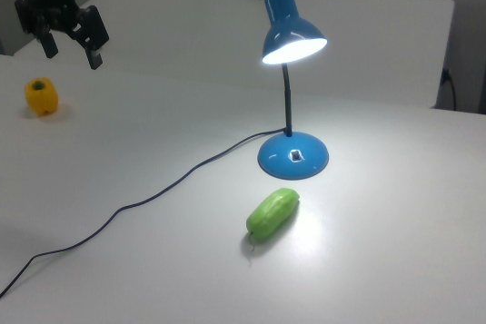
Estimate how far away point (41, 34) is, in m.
0.85
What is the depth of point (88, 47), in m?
0.81
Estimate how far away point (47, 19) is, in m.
0.82
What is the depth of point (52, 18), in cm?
81.5
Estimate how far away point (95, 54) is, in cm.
83.0
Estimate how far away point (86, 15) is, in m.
0.78
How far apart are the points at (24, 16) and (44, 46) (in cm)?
5.6
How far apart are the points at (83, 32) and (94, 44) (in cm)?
3.1
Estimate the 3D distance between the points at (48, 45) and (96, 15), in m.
0.13
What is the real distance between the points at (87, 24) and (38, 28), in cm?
10.3
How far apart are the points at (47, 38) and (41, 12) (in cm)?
6.5
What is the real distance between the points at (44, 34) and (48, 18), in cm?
5.8
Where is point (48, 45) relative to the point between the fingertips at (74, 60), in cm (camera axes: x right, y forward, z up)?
-4.2, 0.4, 2.4
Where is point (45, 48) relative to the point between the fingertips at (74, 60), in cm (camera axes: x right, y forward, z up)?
-4.5, 0.0, 1.9
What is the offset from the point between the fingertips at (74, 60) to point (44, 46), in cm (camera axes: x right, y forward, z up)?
-4.7, -0.2, 2.1
